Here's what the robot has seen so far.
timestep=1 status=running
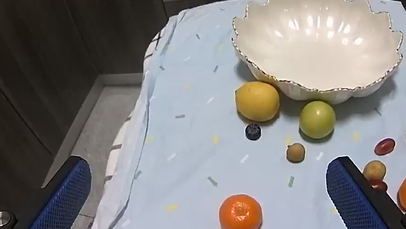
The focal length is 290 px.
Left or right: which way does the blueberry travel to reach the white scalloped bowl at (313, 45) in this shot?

right

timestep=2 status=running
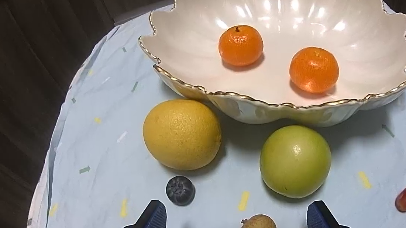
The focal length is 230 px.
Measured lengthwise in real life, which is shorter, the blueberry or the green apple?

the blueberry

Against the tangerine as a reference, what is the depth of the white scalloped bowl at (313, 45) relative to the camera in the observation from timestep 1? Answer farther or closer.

farther

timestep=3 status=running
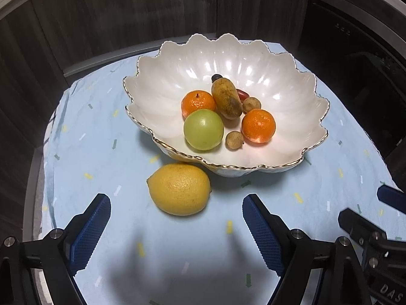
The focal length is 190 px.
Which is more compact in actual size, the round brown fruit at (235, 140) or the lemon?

the round brown fruit

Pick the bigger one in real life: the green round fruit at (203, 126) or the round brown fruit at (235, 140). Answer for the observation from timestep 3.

the green round fruit

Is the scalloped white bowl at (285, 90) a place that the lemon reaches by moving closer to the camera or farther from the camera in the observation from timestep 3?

farther

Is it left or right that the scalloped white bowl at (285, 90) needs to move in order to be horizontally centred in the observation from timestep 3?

left

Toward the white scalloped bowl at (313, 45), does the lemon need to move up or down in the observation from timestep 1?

up

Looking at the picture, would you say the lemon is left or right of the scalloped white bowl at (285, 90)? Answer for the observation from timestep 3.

left

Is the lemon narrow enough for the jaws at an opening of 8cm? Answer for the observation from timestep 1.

yes

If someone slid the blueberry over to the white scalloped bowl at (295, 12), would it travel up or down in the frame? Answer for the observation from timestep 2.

up

